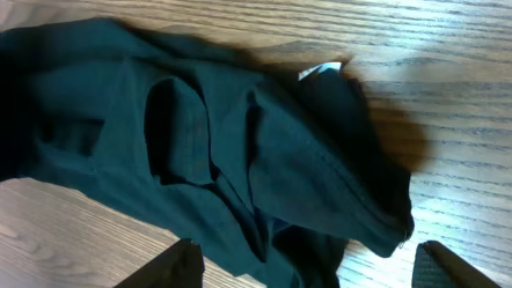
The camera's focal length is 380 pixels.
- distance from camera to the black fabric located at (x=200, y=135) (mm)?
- 224 mm
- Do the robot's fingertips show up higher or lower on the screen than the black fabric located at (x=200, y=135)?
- Lower
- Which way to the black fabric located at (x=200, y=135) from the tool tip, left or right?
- Left
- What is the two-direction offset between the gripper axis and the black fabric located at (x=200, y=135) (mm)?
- Left by 64 mm and down by 30 mm
